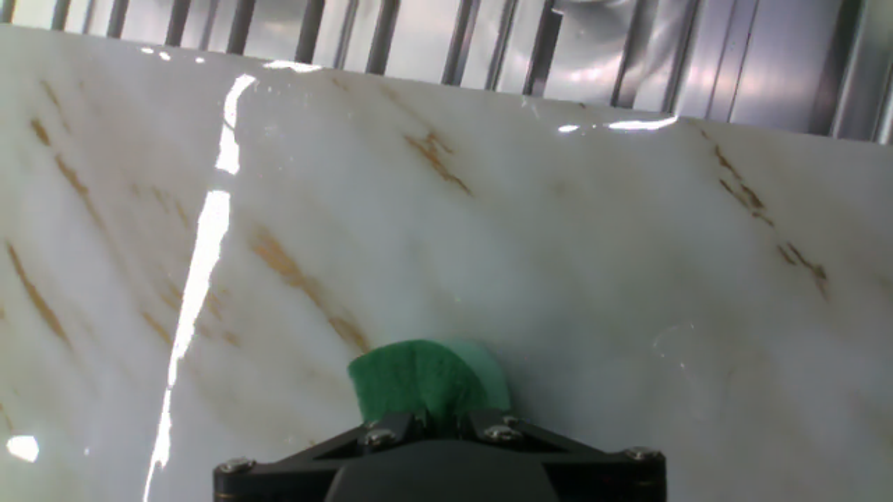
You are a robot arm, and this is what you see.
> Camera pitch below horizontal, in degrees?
74
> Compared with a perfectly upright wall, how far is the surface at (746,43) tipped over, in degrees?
89
